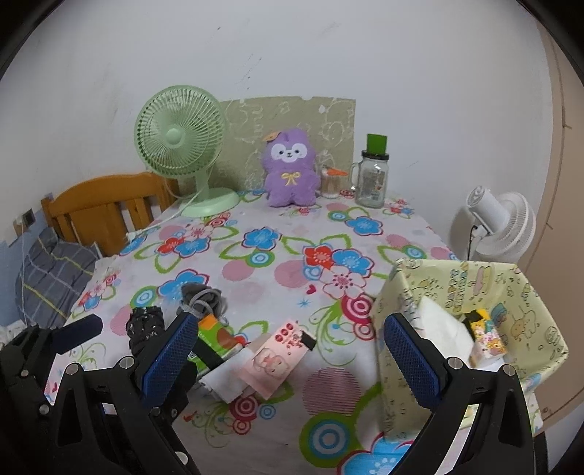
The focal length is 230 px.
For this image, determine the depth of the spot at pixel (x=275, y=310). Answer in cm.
28 cm

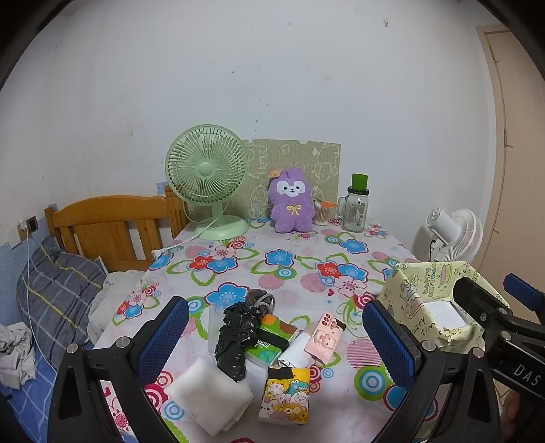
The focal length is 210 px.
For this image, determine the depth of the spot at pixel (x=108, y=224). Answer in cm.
70 cm

